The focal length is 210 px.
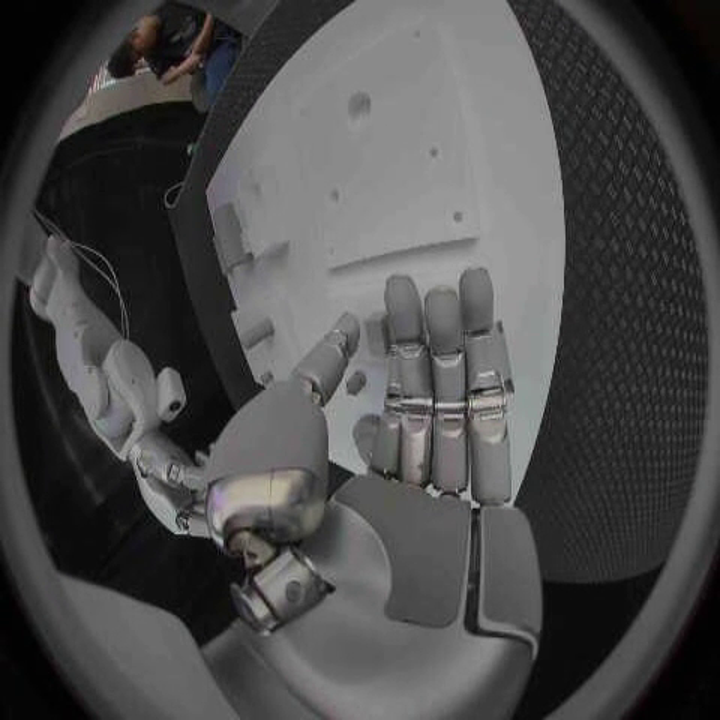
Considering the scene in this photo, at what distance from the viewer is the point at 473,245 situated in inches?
3.72

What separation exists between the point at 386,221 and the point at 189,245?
48.5 cm

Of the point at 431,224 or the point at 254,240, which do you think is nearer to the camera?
the point at 431,224

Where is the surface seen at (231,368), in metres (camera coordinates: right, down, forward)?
(-0.286, 0.016, 0.388)

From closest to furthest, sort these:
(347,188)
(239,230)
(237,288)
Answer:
1. (347,188)
2. (239,230)
3. (237,288)

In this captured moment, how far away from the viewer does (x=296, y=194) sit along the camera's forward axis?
136mm

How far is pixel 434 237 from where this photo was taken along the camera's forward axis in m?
0.097

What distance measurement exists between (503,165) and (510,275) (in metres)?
0.047

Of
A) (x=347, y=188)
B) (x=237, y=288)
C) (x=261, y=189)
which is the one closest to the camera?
(x=347, y=188)

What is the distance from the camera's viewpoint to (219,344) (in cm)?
38.7

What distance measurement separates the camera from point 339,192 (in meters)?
0.116

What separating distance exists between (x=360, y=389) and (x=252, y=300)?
0.561ft

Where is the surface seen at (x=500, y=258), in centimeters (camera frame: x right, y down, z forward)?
(7.5, -4.3, 8.9)

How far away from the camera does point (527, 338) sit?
0.094 m

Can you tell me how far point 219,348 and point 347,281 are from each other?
1.334 ft

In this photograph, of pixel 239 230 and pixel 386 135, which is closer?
pixel 386 135

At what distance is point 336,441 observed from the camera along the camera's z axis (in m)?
0.239

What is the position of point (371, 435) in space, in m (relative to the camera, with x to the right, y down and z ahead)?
(0.008, 0.057, 0.180)

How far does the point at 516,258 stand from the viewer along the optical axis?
8.4cm

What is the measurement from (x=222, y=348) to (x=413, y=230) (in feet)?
1.440

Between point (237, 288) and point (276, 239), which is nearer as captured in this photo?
point (276, 239)

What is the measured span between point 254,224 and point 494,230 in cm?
19.5

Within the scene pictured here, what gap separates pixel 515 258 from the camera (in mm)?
84
